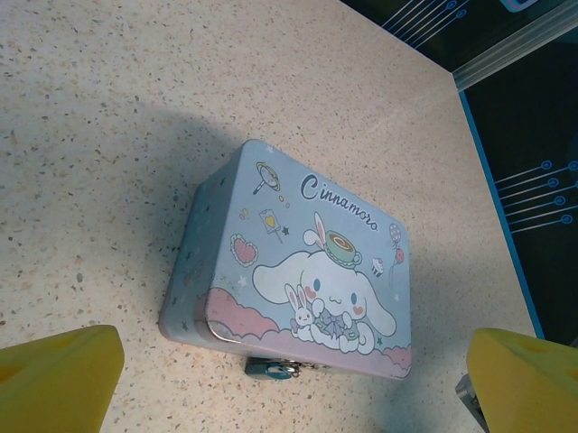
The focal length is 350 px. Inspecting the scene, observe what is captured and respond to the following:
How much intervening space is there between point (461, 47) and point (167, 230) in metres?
0.75

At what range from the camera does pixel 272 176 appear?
0.23 m

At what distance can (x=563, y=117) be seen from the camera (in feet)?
2.19

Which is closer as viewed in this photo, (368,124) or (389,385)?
(389,385)

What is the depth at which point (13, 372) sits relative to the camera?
0.07 metres

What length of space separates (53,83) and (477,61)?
818 mm

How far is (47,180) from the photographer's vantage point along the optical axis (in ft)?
0.70

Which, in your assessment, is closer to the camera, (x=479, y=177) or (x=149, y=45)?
(x=149, y=45)

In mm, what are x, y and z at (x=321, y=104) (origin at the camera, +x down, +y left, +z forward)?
(-134, -40, 422)

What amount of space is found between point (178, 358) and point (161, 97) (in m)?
0.20

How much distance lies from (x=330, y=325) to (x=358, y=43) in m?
0.46

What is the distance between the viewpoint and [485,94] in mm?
780

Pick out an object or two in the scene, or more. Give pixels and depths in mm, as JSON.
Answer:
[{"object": "padlock", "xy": [271, 366], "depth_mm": 241}]

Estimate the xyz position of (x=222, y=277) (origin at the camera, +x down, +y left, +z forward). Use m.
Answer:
(0.033, 0.035, 0.187)

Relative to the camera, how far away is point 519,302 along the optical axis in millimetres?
618

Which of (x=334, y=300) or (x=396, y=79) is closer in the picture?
(x=334, y=300)

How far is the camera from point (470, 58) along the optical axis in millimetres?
764

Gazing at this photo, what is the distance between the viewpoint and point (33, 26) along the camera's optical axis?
238 millimetres
